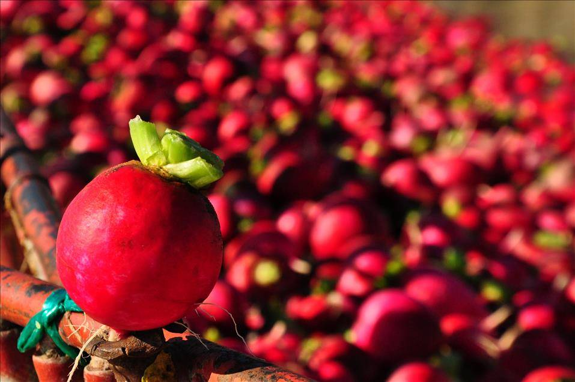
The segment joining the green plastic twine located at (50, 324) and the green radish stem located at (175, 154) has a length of 121 mm.
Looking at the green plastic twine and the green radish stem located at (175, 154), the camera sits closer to the green radish stem.
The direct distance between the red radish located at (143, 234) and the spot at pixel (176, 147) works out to 39 mm.
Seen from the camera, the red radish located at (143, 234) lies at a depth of 363 mm.
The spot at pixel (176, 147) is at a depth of 370 mm.
